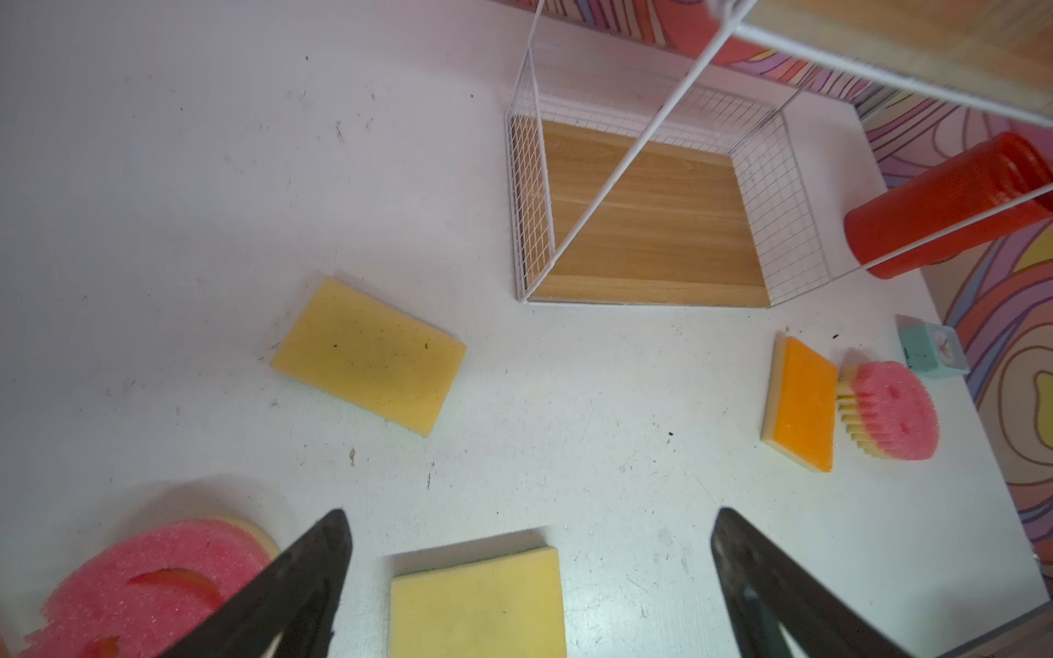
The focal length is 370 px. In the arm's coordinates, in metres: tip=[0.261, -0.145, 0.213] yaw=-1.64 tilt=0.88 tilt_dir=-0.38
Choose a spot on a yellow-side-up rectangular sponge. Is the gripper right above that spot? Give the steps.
Yellow-side-up rectangular sponge: at (356, 348)
Going straight down, the gripper lands at: (437, 491)
Gap right in the image ~ -0.065 m
Gap up in the image ~ 0.091 m
Image right, in the arm's axes = (cos(yaw), sin(yaw)) = (cos(-1.64), sin(-1.64)) = (-0.069, -0.998)
Image up, in the arm's axes = (-sin(yaw), cos(yaw)) = (0.998, -0.069)
Move = gap right * image right + gap up * image up = -0.065 * (-0.069, -0.998) + 0.091 * (0.998, -0.069) = (0.095, 0.059) m
New position = tip + move = (0.261, -0.145) + (0.095, 0.059) = (0.356, -0.086) m
Distance to move = sqrt(0.095**2 + 0.059**2) = 0.112 m
Lined up (within 0.02 m)? 0.112 >= 0.02, so no
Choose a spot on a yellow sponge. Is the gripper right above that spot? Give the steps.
Yellow sponge: at (802, 387)
Going straight down, the gripper lands at: (437, 491)
Gap right in the image ~ 0.367 m
Gap up in the image ~ 0.089 m
Image right, in the arm's axes = (cos(yaw), sin(yaw)) = (cos(-1.64), sin(-1.64)) = (-0.069, -0.998)
Image up, in the arm's axes = (-sin(yaw), cos(yaw)) = (0.998, -0.069)
Move = gap right * image right + gap up * image up = 0.367 * (-0.069, -0.998) + 0.089 * (0.998, -0.069) = (0.063, -0.372) m
New position = tip + move = (0.261, -0.145) + (0.063, -0.372) = (0.324, -0.517) m
Distance to move = sqrt(0.063**2 + (-0.372)**2) = 0.377 m
Lined up (within 0.02 m)? 0.377 >= 0.02, so no
